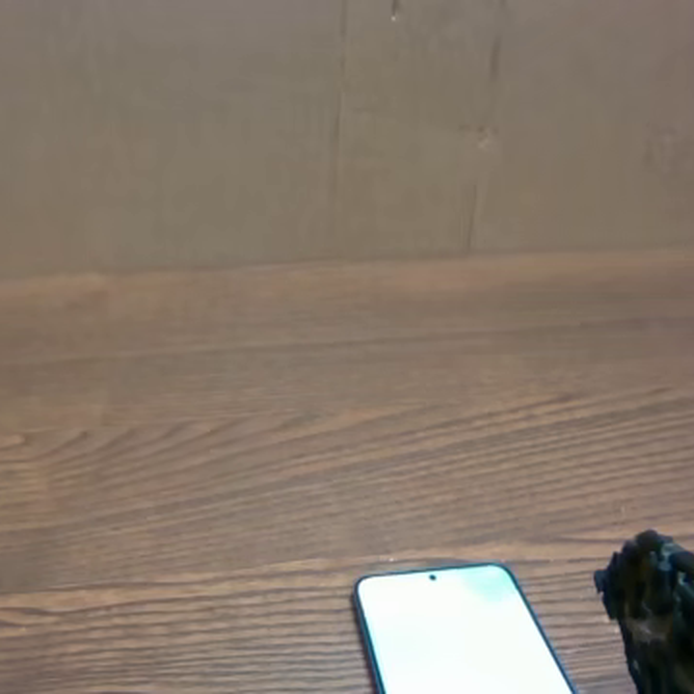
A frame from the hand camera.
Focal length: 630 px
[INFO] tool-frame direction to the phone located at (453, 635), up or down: Down
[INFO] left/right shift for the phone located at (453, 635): Right by 3.1 in
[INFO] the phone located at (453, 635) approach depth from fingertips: 4.6 in
